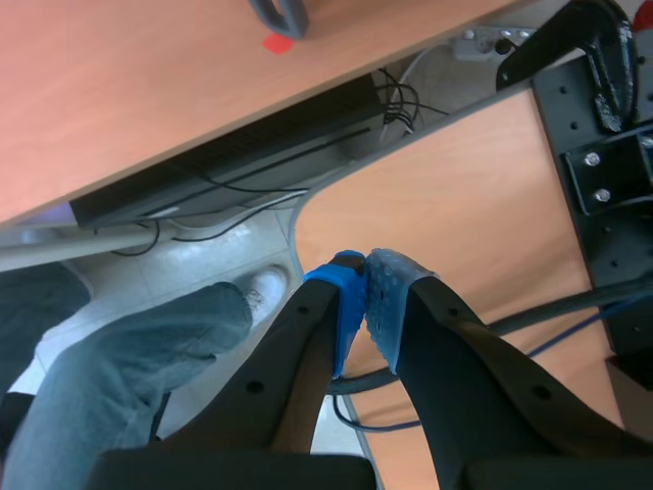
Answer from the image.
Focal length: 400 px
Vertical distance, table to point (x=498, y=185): 0 mm
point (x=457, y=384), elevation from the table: 284 mm
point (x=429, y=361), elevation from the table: 273 mm
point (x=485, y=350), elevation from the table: 288 mm
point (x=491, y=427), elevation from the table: 295 mm
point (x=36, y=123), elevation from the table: 0 mm
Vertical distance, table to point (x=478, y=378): 290 mm
